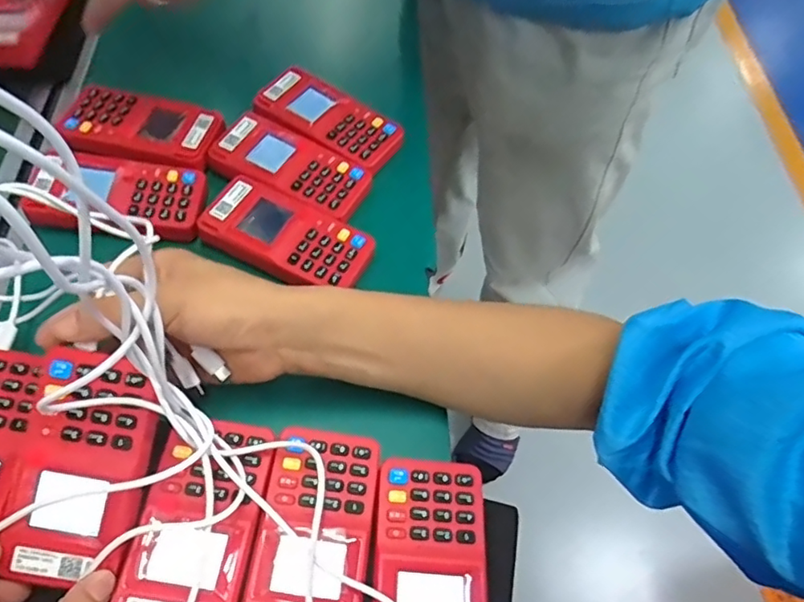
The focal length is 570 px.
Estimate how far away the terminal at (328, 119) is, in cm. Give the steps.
Edge pixels: (268, 83), (396, 152)
True span ≈ 12.1 cm
Apparent span = √((396 − 268)² + (152 − 83)²) = 145 px
Depth = focal length × true span / apparent span = 570 × 12.1 / 145 = 47.6 cm
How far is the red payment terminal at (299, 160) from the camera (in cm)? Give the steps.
Edge pixels: (221, 135), (360, 204)
True span ≈ 12.5 cm
Apparent span = √((360 − 221)² + (204 − 135)²) = 155 px
Depth = focal length × true span / apparent span = 570 × 12.5 / 155 = 46.0 cm
